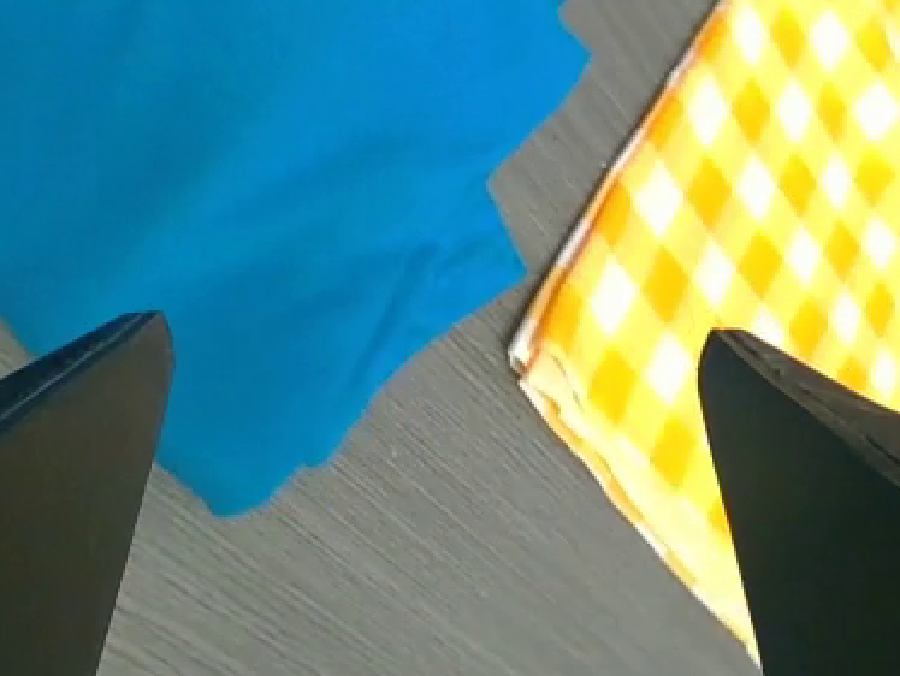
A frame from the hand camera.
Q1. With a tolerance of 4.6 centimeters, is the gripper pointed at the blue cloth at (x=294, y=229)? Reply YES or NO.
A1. NO

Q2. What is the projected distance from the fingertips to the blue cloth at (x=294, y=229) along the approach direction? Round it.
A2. roughly 9 centimeters

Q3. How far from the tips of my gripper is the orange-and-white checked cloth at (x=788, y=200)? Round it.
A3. roughly 35 centimeters

